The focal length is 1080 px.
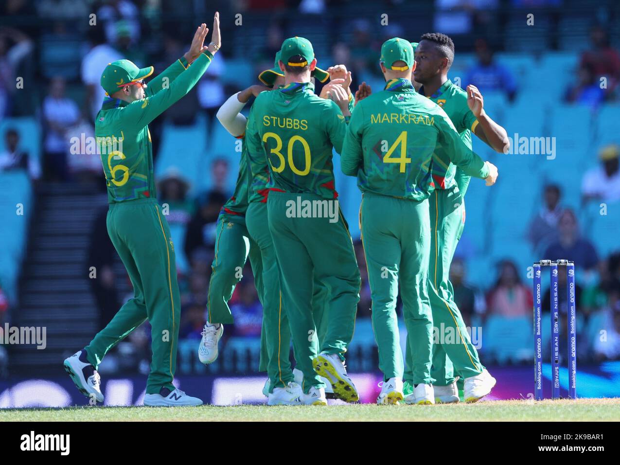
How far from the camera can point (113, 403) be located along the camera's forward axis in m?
9.73

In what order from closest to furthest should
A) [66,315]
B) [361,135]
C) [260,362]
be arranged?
[361,135] → [260,362] → [66,315]

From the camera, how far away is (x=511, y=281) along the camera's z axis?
11.5 metres

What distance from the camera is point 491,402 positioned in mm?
6521

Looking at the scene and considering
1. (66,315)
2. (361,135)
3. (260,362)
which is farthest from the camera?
(66,315)

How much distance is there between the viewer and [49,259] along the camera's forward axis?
12076 millimetres

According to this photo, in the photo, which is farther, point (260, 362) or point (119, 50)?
point (119, 50)

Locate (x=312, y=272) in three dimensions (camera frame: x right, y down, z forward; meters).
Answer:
(0.01, 0.24, 6.44)

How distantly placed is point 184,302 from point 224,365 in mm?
1009

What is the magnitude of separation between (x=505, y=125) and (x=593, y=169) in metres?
1.14

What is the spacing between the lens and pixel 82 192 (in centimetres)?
1251

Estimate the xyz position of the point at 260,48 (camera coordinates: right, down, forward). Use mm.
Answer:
(-604, -2243, 13189)

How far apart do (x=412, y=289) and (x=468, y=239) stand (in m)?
5.99

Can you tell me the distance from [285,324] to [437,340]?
0.93 m

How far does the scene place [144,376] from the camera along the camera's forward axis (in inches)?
397

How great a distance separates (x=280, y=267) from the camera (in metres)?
6.40

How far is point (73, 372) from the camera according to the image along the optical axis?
6757 millimetres

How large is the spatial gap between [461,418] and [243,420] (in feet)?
3.55

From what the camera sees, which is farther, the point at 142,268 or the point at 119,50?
the point at 119,50

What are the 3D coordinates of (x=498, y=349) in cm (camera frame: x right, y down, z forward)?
(193, 120, 1109)

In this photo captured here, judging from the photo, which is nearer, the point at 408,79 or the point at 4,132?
the point at 408,79

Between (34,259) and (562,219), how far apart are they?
584 centimetres
